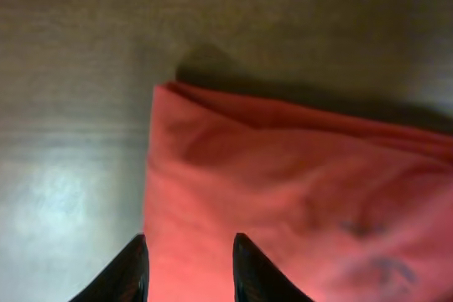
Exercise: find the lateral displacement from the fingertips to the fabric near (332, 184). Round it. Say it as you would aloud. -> right by nine centimetres
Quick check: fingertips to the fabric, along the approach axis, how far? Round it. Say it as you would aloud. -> seven centimetres
